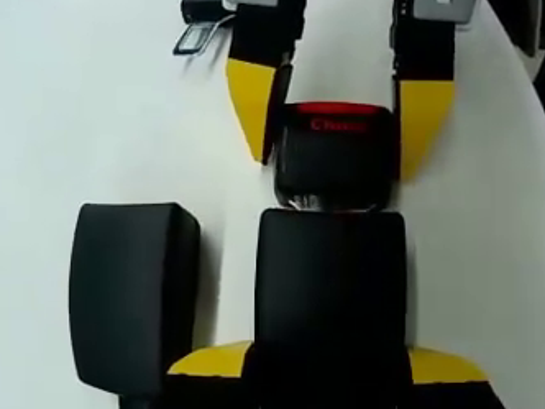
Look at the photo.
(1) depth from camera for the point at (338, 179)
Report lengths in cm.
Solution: ~13 centimetres
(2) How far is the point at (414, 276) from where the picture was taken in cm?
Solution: ~13 centimetres
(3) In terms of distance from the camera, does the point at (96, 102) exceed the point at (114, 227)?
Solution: yes
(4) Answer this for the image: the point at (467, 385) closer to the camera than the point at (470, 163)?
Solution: yes
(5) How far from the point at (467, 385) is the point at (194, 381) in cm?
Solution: ~7 centimetres
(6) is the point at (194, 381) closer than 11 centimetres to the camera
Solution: yes
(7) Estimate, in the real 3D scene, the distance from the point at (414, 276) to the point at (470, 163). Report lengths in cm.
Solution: ~7 centimetres
